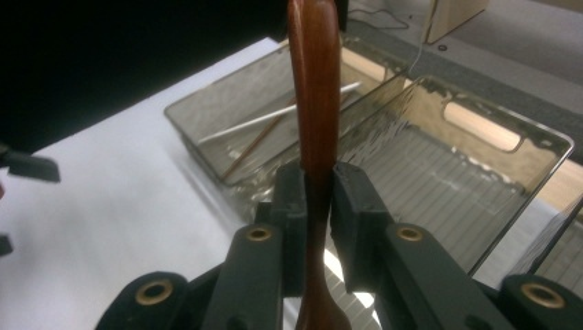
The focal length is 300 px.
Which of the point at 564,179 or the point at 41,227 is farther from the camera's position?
the point at 41,227

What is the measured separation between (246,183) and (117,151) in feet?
0.836

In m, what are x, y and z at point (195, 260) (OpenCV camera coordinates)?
(-0.099, 0.100, 0.312)

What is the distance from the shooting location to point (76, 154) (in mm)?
427

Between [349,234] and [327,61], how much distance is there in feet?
0.151

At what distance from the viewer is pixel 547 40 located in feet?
5.199

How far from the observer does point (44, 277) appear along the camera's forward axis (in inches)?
12.46

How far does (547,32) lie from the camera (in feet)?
5.350

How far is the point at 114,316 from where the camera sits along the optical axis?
0.050 metres

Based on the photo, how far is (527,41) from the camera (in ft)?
5.238

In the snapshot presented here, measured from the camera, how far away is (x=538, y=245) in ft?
0.807

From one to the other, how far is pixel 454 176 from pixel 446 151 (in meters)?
0.037

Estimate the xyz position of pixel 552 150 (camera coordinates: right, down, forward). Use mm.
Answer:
(247, -14, 281)

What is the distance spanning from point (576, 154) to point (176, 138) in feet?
4.718

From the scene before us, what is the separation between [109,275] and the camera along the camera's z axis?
1.019 ft

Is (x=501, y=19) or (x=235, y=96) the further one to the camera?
(x=501, y=19)

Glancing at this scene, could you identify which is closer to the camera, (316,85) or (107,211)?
(316,85)

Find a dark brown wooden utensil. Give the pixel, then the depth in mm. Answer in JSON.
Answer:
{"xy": [315, 103], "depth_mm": 83}
